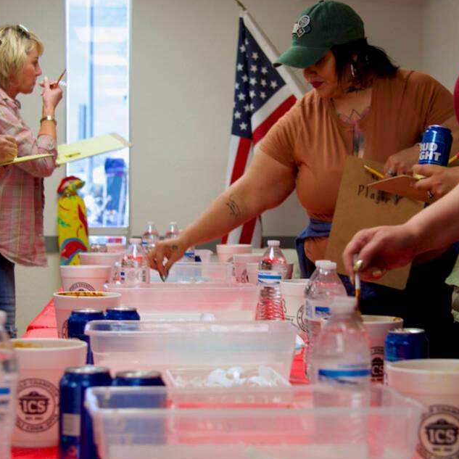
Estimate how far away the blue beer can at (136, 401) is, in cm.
91.3
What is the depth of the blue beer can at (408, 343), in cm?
118.0
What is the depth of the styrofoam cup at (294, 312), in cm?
199.8
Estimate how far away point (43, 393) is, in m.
1.125
